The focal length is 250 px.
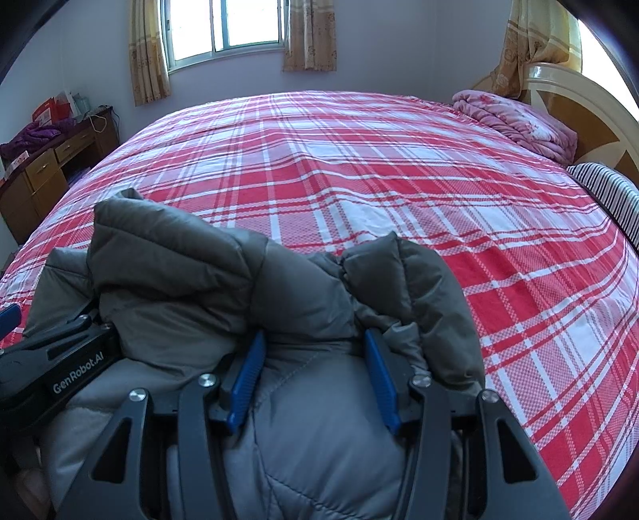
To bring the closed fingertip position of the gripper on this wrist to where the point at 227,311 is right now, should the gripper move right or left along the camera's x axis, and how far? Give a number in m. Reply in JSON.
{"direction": "left", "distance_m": 0.042}

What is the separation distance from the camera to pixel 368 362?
10.4cm

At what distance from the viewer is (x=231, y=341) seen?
11.2 centimetres

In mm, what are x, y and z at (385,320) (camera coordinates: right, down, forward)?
(36, 23, 115)

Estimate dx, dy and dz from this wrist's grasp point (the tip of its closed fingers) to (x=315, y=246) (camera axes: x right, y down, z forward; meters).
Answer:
(0.002, -0.057, 0.055)

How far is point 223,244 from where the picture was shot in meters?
0.105

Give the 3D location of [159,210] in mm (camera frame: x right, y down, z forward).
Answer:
(-76, -31, 102)

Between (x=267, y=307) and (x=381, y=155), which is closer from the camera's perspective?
(x=267, y=307)

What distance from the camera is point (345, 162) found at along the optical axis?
0.286 metres

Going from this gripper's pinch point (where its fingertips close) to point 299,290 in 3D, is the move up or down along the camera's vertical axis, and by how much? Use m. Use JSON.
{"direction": "up", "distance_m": 0.029}

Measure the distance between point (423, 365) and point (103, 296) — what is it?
176 mm

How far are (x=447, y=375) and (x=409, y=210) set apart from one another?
0.536 ft

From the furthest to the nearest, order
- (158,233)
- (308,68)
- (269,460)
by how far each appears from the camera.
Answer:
1. (308,68)
2. (158,233)
3. (269,460)

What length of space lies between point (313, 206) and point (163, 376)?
0.182 m

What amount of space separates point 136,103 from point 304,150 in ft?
6.778

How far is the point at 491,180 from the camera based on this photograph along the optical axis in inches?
10.96

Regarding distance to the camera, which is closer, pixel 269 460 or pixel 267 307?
pixel 269 460

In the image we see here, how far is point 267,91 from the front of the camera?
1.505 meters

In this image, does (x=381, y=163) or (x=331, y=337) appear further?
(x=381, y=163)

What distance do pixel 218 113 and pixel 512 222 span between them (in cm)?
80.9

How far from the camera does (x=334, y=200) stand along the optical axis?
22.2 centimetres

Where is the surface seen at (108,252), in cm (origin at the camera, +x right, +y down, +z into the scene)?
(-10.9, -1.2, 9.8)

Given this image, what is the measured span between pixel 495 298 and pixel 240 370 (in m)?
0.177

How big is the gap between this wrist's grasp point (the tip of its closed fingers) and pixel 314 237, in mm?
89

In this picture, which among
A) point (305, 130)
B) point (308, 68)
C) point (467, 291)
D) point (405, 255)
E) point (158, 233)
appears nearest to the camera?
point (158, 233)

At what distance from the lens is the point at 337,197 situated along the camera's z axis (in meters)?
0.223

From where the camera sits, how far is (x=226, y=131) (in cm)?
42.4
